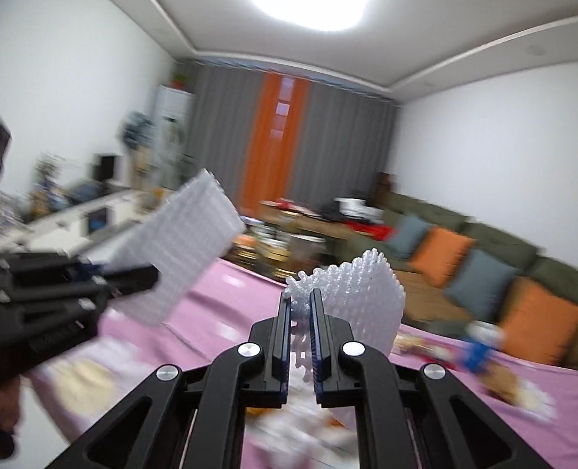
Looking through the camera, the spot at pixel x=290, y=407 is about 0.22 m away.
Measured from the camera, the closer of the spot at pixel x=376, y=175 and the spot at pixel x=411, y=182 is the spot at pixel x=411, y=182.
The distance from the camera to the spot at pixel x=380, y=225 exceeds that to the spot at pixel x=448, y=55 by 1.01 m.
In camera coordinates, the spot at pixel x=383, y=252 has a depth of 2.03 m.
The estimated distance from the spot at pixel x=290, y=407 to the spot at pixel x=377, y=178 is 3.68 m.
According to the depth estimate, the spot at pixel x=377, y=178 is 3.54 m from the camera.
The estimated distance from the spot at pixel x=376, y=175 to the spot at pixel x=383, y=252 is 1.95 m.
